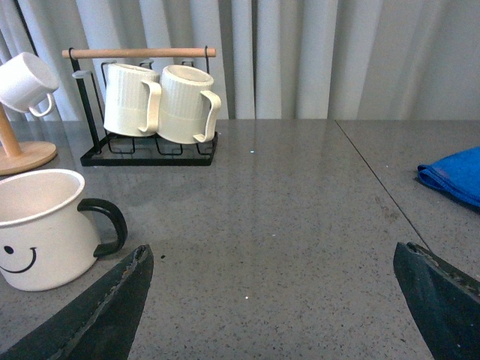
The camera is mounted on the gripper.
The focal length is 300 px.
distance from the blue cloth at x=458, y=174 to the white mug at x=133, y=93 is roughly 18.9 inches
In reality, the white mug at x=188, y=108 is 3.4 inches wide.
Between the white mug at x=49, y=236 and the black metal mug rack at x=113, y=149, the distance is 13.5 inches.
